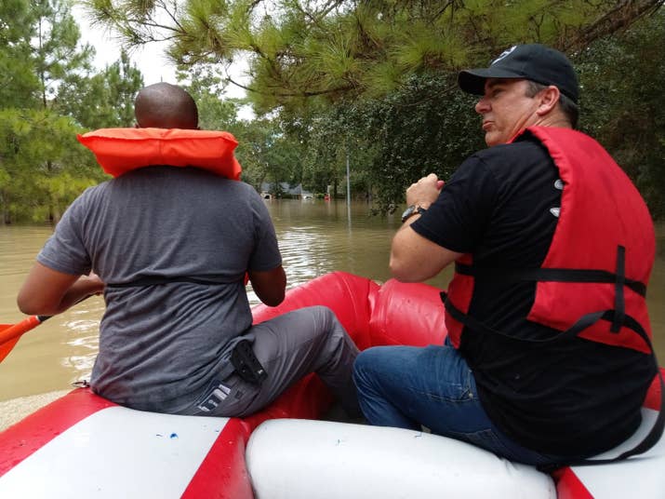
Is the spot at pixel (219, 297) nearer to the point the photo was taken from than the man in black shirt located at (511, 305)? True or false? false
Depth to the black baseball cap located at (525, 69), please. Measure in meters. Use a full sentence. The black baseball cap located at (525, 69) lies at roughly 1.57m from the camera.
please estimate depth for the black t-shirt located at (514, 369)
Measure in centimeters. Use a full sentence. From where the picture was taken, the black t-shirt located at (514, 369) is about 143cm away.
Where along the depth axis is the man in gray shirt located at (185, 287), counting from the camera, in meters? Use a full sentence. The man in gray shirt located at (185, 287) lies at roughly 1.64m from the camera.
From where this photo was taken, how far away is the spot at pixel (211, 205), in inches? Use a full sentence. The range from the camera to the spot at pixel (211, 205) is 65in.
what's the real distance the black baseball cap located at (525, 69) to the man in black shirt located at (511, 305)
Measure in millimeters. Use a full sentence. The estimated distance from the man in black shirt located at (511, 305) to the black baseball cap located at (525, 69) is 549mm.
